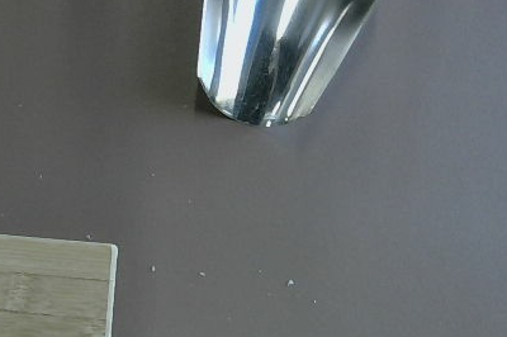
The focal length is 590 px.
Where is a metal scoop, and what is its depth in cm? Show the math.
Pixel: (293, 8)
Opposite edges: (203, 6), (363, 23)
Size in the image = sqrt((363 - 203)^2 + (23 - 6)^2) = 161 px
Actual size: about 8.8 cm
Depth = focal length * actual size / size in the image = 590 * 8.8 / 161 = 32.2 cm
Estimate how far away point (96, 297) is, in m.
0.33
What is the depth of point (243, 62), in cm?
33.3
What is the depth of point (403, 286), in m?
0.34
